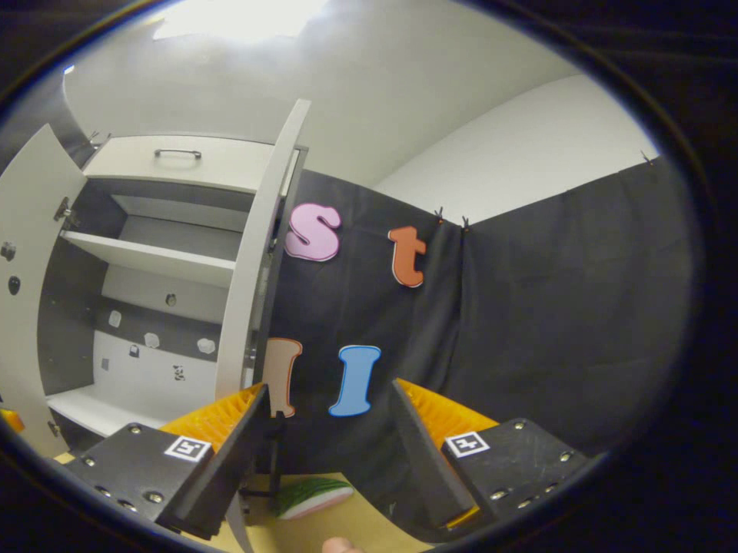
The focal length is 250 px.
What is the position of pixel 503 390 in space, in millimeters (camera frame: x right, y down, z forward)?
(442, 390, 616)

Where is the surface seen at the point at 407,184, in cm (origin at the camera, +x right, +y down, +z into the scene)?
(28.2, -71.1, 158.4)

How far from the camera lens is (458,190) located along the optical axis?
3.810ft

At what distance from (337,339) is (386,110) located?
146.8 centimetres

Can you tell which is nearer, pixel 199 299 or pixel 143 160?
pixel 143 160

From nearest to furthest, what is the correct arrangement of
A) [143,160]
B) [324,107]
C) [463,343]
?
[143,160] < [463,343] < [324,107]

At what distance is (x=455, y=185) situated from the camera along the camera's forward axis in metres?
1.189

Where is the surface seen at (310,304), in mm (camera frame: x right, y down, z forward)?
(-176, 98, 732)

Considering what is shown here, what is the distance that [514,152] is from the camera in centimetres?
88.0

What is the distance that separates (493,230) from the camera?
864mm

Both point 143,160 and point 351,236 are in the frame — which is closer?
point 143,160

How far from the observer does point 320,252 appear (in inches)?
30.28

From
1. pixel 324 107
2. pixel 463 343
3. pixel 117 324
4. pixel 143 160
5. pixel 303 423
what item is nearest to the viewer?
pixel 143 160

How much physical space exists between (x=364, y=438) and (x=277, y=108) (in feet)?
6.367

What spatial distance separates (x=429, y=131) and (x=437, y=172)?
1.197 feet

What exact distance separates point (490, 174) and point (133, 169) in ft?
4.288

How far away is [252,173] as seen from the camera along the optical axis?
1.274ft

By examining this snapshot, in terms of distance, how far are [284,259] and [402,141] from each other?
134.5 cm

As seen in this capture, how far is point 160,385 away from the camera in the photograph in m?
0.447

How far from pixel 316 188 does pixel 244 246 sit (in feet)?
2.663

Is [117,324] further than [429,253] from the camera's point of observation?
No

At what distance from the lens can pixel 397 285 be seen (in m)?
0.846

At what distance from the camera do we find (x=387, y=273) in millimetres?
842
